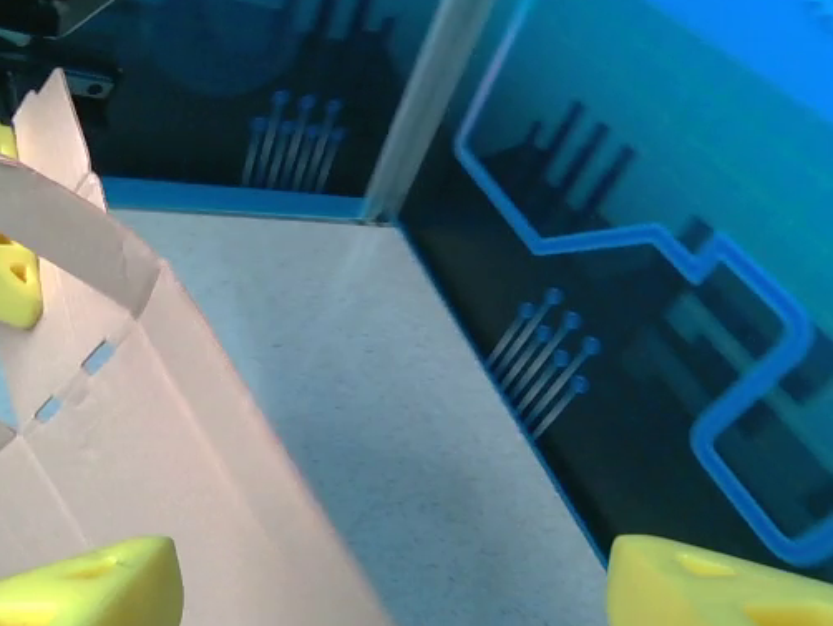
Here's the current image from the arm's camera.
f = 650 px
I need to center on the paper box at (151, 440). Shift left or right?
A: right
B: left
B
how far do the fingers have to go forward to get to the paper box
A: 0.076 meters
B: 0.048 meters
A
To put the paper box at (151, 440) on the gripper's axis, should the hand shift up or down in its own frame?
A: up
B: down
B
